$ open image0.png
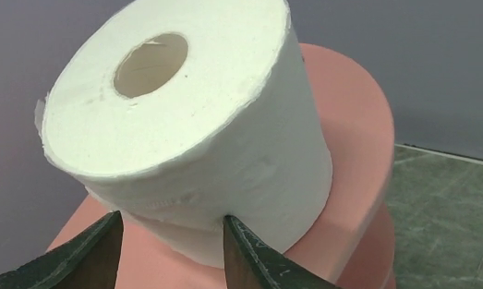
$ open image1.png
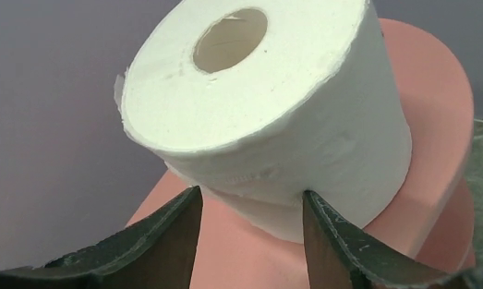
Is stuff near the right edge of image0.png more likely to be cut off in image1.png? yes
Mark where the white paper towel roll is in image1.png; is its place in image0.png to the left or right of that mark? left
